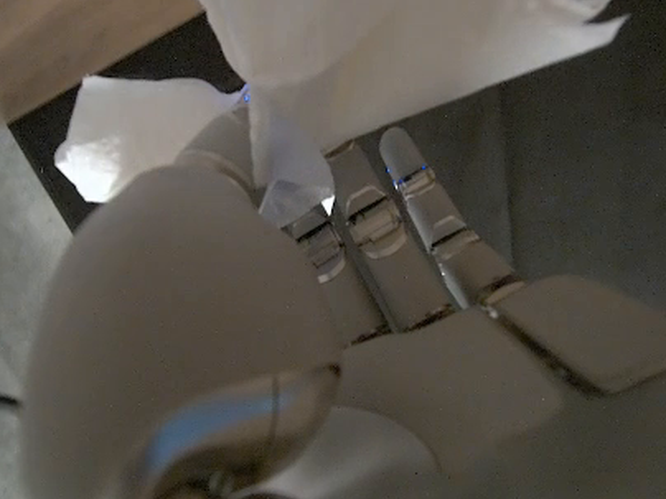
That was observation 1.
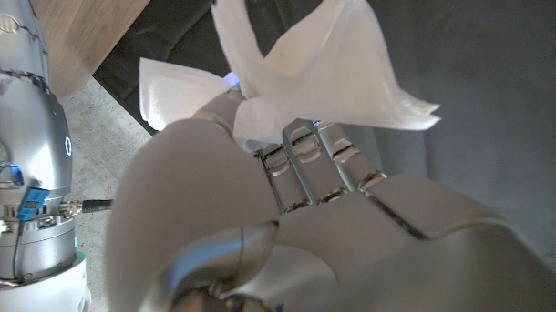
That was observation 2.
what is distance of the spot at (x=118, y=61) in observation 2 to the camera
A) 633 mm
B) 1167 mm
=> A
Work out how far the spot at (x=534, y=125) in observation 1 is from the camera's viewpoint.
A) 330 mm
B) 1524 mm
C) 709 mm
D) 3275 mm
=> A
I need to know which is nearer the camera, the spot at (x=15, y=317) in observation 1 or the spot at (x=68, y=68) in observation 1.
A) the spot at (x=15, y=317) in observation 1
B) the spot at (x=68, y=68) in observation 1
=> B
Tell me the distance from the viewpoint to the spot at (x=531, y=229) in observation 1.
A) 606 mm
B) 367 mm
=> B
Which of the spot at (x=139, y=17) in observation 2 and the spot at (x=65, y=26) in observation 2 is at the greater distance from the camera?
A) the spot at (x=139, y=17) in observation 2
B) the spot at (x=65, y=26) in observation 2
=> A
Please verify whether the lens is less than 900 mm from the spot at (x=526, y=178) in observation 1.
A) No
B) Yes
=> B
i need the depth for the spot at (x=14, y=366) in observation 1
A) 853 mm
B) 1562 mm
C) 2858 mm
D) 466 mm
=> A
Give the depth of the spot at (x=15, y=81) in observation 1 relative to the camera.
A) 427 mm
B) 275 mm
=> A
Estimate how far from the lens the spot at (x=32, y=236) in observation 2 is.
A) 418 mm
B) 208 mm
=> B
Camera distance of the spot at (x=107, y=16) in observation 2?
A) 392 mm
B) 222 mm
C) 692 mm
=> A
